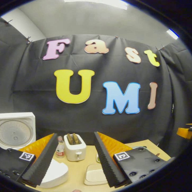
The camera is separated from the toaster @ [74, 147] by 45.6cm.
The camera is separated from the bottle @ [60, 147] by 45.7cm.
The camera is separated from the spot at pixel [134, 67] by 76.7cm.
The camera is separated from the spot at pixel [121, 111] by 74.9cm.
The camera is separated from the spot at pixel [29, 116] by 30.7cm.
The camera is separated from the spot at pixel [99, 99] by 73.9cm.
